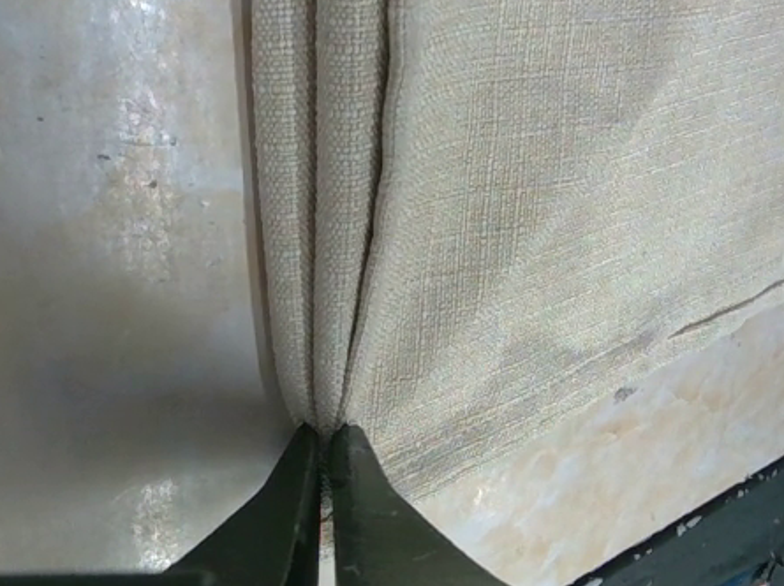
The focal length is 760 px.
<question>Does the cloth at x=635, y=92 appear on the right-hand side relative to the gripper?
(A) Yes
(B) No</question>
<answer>(A)</answer>
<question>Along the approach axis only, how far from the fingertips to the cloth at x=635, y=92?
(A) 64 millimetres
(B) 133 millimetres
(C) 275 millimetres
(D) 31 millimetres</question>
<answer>(A)</answer>
